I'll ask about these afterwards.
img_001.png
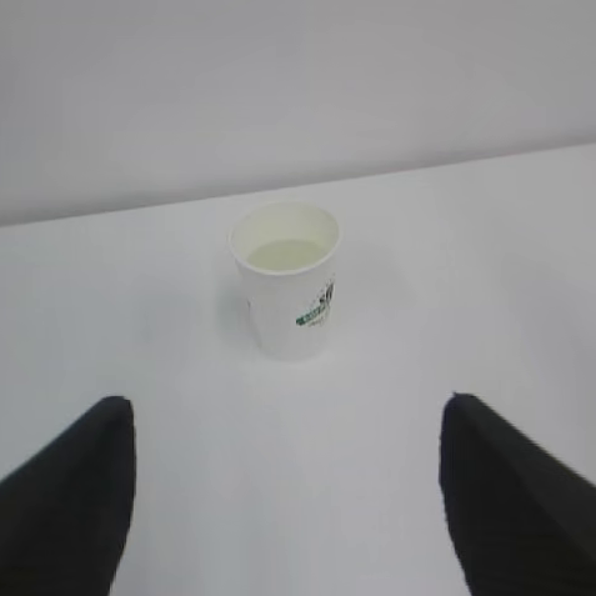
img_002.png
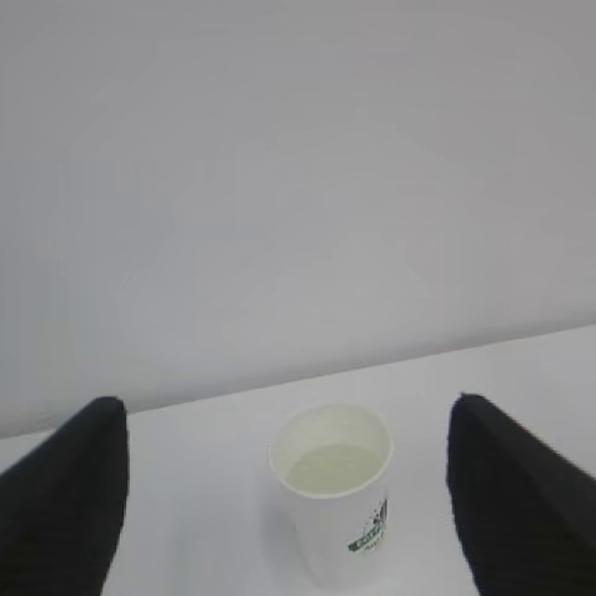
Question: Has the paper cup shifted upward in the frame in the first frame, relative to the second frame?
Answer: Yes.

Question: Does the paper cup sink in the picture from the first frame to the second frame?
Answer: Yes.

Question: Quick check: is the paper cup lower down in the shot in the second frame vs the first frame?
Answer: Yes.

